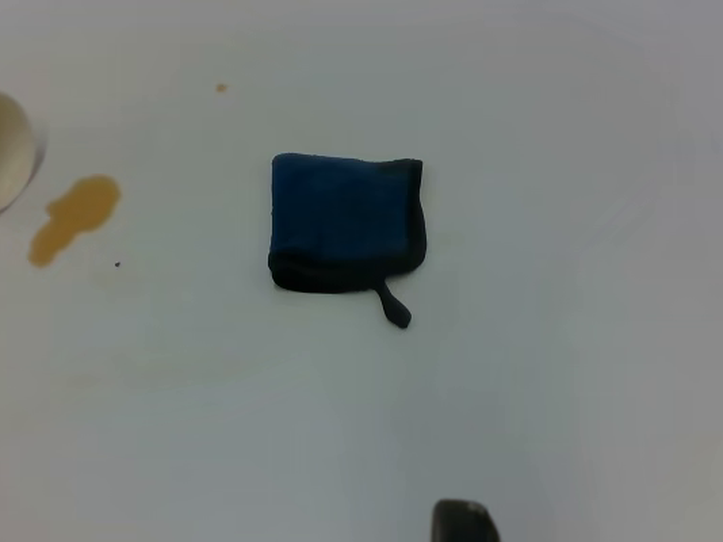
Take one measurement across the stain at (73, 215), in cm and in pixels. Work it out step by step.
Physical size: about 8.3 cm
Edges: (30, 250), (115, 183)
Size in the image = sqrt((115 - 30)^2 + (250 - 183)^2) = 108 px
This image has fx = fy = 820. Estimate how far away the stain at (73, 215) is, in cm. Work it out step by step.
Depth = focal length * physical size / size in the image = 820 * 8.3 / 108 = 63.0 cm
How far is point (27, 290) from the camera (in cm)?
58.7
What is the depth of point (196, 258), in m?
0.594
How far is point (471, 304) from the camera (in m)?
0.563
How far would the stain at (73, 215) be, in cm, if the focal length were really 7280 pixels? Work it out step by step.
Depth = focal length * physical size / size in the image = 7280 * 8.3 / 108 = 559.5 cm
